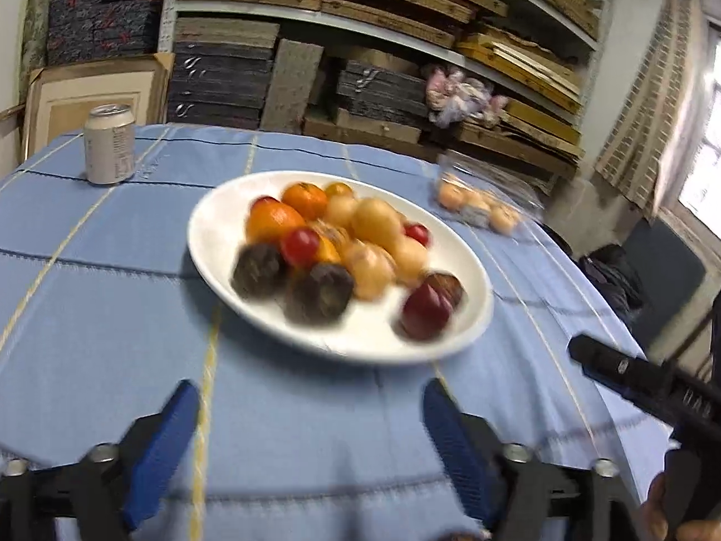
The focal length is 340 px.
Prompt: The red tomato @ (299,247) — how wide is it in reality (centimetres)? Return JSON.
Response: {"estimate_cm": 2.4}

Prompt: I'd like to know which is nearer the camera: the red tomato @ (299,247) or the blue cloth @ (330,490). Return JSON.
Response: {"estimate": "blue cloth"}

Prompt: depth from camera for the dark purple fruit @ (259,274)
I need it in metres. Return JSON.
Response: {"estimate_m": 0.224}

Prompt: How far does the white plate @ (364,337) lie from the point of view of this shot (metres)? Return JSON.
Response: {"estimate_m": 0.234}

